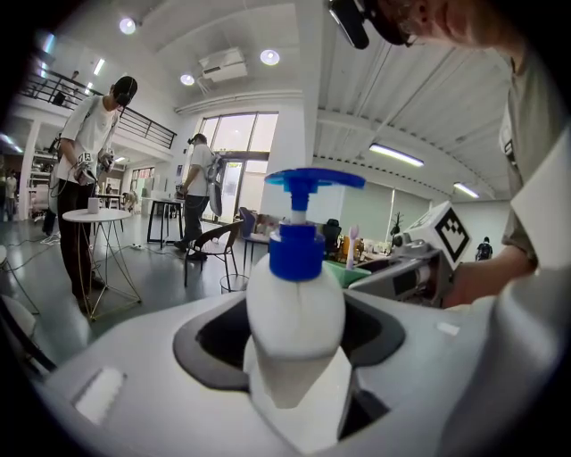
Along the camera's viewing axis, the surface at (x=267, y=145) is 13.3 feet out.
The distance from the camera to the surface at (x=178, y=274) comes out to 3.8 feet.
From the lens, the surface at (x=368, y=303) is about 0.2 feet away.
